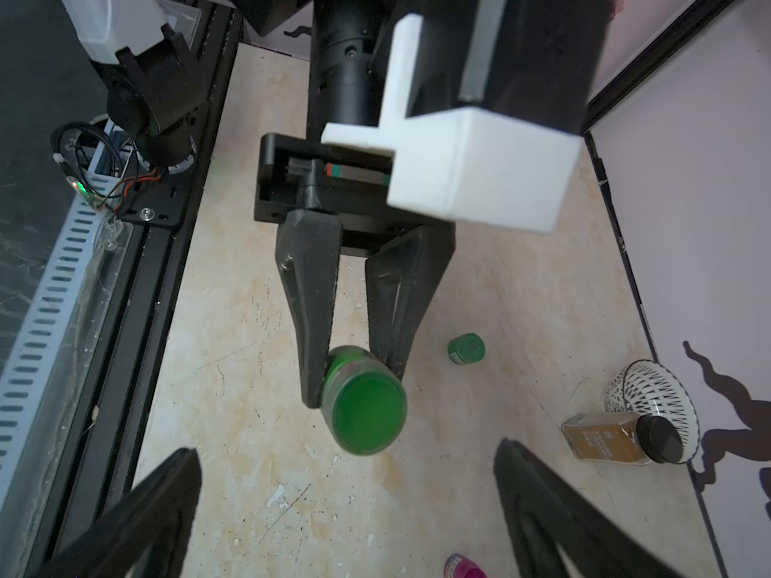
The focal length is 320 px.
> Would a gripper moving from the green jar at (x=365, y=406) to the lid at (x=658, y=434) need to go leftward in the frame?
no
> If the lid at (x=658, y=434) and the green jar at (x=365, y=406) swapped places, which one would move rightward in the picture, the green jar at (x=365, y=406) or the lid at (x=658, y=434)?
the green jar
